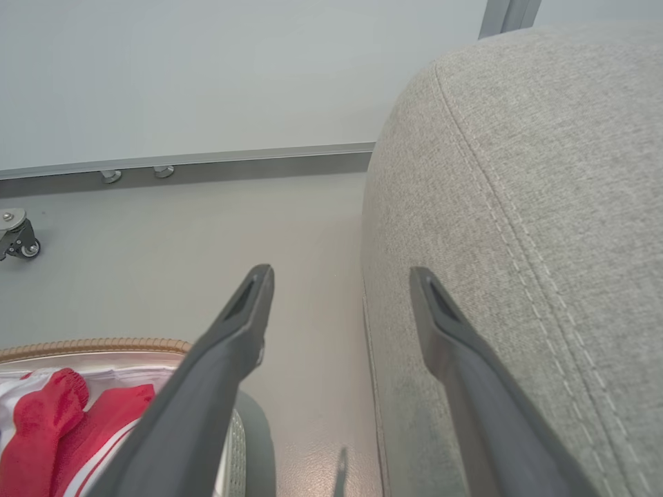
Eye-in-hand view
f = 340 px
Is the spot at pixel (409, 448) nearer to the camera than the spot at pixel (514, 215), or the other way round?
The spot at pixel (514, 215).
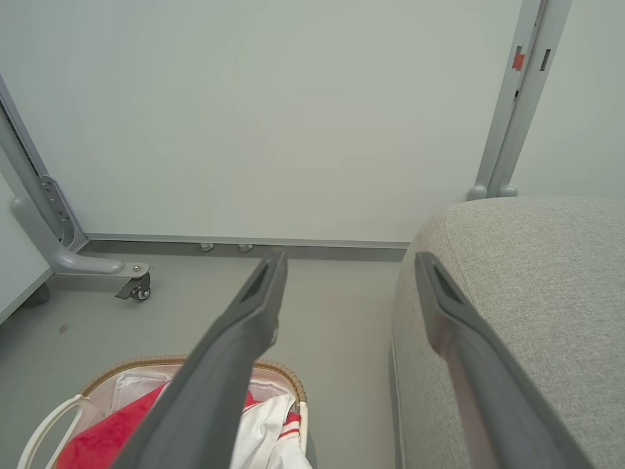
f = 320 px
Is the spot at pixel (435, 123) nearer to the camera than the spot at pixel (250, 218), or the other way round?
The spot at pixel (435, 123).
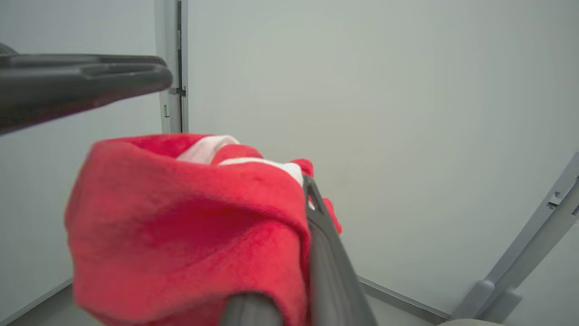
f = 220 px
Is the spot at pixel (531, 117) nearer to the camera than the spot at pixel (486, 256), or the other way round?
The spot at pixel (531, 117).
